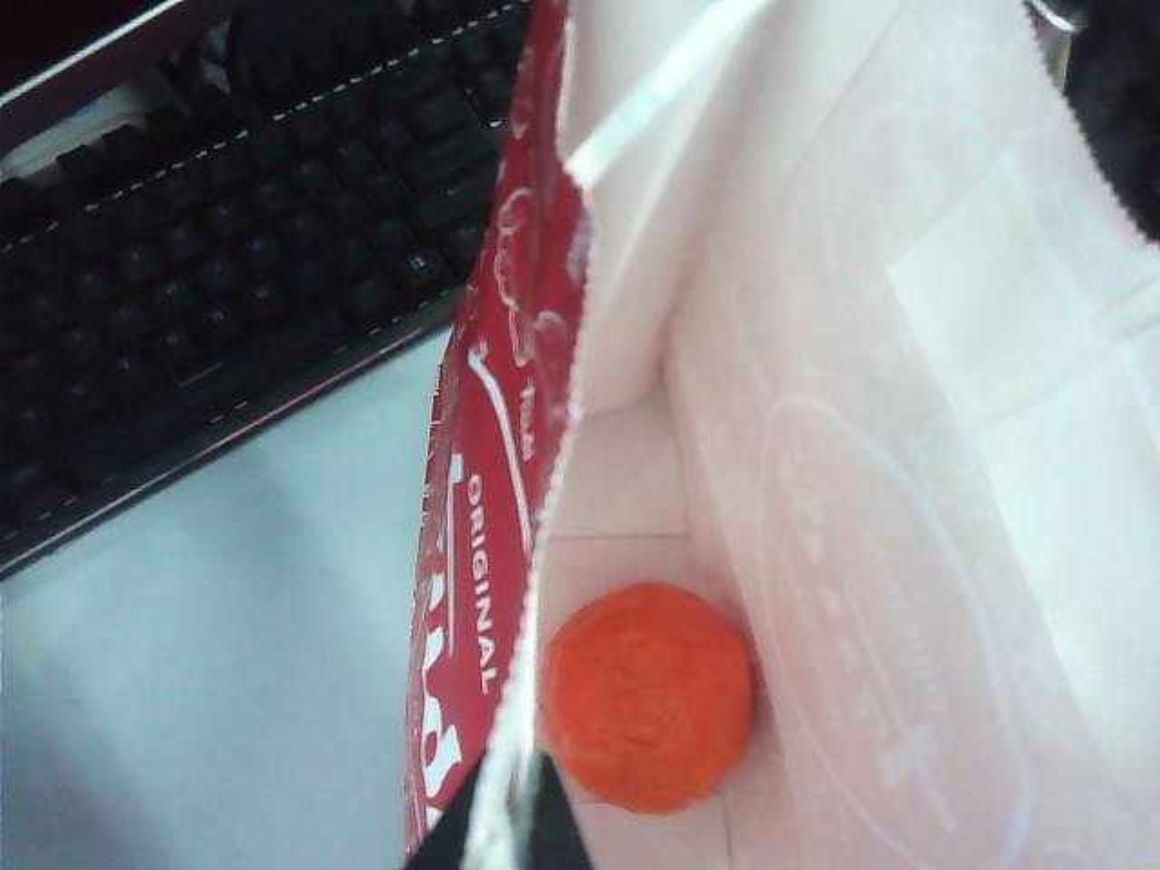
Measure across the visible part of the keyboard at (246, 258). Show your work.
Physical size ≈ 14.4 cm
Endpoints: (160, 108), (321, 390)
Apparent size = √((321 − 160)² + (390 − 108)²) = 325 px
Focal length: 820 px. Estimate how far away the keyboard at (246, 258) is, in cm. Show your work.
Distance from the camera = focal length × physical size ÷ apparent size = 820 × 14.4 ÷ 325 = 36.3 cm
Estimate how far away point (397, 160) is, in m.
0.366
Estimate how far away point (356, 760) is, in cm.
31.9
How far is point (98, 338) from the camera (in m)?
0.329
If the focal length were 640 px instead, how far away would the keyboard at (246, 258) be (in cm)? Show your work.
Distance from the camera = focal length × physical size ÷ apparent size = 640 × 14.4 ÷ 325 = 28.4 cm
